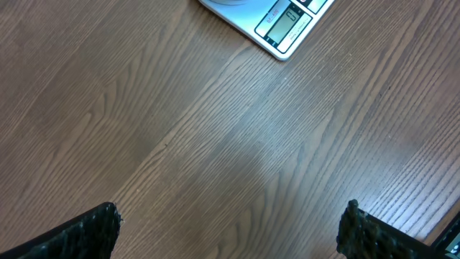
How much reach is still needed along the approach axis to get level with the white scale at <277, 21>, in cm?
29.1 centimeters

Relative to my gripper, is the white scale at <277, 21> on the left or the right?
right

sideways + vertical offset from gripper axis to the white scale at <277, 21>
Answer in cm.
right by 6.6 centimeters / up by 6.5 centimeters

